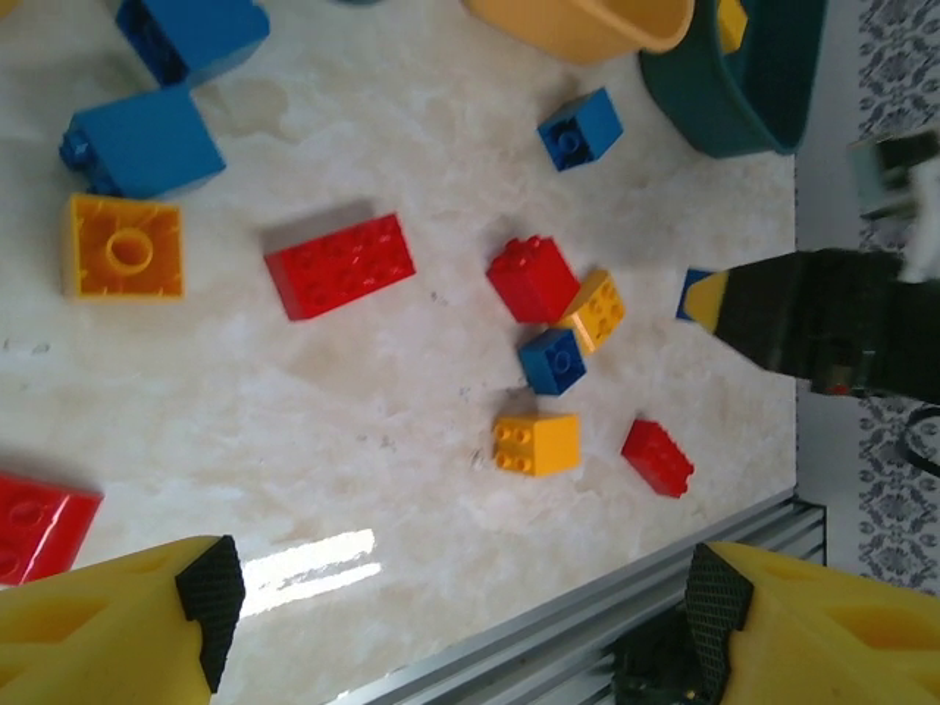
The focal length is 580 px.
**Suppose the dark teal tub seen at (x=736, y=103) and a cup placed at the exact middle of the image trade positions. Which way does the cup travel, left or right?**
right

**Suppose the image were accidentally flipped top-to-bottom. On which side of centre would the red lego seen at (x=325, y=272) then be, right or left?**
left

